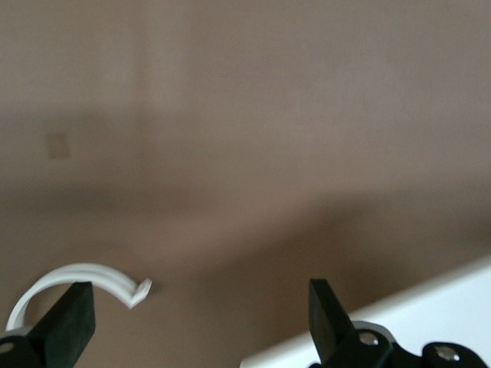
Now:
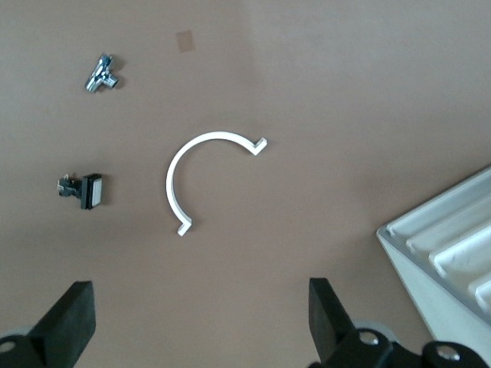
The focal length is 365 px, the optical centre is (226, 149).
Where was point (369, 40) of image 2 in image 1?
[298, 174]
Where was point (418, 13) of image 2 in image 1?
[363, 149]
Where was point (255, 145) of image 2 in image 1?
[136, 290]
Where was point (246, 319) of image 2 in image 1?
out of view
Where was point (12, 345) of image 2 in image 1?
on the gripper
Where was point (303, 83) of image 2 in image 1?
[208, 216]
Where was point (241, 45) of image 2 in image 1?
[132, 160]
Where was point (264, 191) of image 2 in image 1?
[142, 342]
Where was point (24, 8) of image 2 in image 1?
out of view
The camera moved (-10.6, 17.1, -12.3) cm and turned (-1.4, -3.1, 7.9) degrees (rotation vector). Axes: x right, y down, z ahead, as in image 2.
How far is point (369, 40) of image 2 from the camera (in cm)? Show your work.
Same point in image 1: (298, 174)
Lens distortion: small
With the camera's turn undone = (298, 174) rotated by (1.4, 3.1, -7.9) degrees = (321, 154)
Shift in y = 154 - 40 = 114 px
Pixels from centre = 154 - 149 = 5 px
Depth = (focal length * move down - pixels from centre * move ahead) / shift = (365 * 17.1 - 5 * (-12.3)) / 114 = (6241.5 - (-61.5)) / 114 = 6303 / 114 = 55.3 cm
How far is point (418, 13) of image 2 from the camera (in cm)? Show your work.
Same point in image 1: (363, 149)
Lens distortion: small
With the camera's turn undone = (363, 149) rotated by (1.4, 3.1, -7.9) degrees = (384, 119)
Shift in y = 119 - 13 = 106 px
Pixels from centre = 119 - 149 = -30 px
Depth = (focal length * move down - pixels from centre * move ahead) / shift = (365 * 17.1 - (-30) * (-12.3)) / 106 = (6241.5 - 369) / 106 = 5872.5 / 106 = 55.4 cm
